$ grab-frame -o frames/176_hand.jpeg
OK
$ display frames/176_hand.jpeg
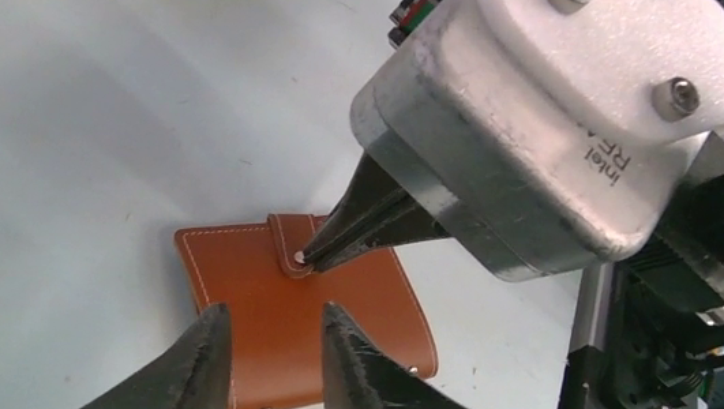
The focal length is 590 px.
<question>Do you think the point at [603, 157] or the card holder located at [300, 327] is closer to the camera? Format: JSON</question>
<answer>{"estimate": "point at [603, 157]"}</answer>
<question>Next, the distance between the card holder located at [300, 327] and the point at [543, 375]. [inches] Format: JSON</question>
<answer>{"estimate_in": 6.5}</answer>
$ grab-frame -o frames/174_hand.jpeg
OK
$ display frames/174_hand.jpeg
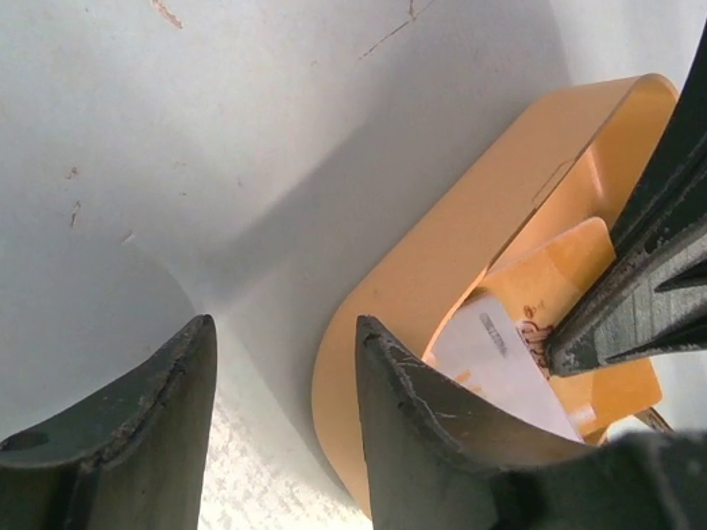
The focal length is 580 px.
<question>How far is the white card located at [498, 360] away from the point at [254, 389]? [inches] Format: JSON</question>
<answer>{"estimate_in": 2.8}</answer>
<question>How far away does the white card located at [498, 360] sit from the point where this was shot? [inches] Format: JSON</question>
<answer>{"estimate_in": 6.7}</answer>
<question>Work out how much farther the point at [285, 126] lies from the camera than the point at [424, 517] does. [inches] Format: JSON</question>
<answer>{"estimate_in": 3.5}</answer>
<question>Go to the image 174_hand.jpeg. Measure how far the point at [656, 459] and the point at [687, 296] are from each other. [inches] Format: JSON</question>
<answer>{"estimate_in": 5.9}</answer>
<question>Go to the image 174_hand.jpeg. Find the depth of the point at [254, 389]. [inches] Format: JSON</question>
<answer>{"estimate_in": 6.4}</answer>
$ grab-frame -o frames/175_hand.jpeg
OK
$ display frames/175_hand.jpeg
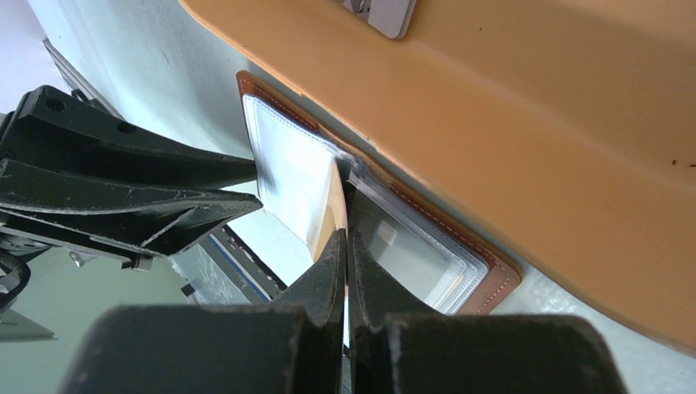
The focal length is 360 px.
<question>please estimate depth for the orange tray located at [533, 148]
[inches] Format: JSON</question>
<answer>{"estimate_in": 3.1}</answer>
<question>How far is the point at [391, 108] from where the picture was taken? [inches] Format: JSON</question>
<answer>{"estimate_in": 3.3}</answer>
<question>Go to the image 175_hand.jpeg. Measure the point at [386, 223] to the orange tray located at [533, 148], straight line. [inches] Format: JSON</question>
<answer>{"estimate_in": 3.4}</answer>
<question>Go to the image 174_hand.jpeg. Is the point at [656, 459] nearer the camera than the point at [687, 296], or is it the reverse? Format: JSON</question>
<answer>{"estimate": "point at [656, 459]"}</answer>
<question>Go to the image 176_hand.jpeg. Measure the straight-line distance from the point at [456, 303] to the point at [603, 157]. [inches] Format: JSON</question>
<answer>{"estimate_in": 9.6}</answer>
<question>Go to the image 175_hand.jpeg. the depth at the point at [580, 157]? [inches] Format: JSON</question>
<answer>{"estimate_in": 3.1}</answer>
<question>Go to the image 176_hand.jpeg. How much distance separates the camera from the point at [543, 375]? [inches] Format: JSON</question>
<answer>{"estimate_in": 13.0}</answer>
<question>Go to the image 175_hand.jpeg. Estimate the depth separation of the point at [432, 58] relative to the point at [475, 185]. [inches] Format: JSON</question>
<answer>{"estimate_in": 1.2}</answer>
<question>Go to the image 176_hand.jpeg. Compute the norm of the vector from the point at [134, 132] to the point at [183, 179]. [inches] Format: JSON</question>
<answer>{"estimate_in": 1.2}</answer>
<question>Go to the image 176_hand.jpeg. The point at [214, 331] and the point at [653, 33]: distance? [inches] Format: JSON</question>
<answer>{"estimate_in": 3.5}</answer>
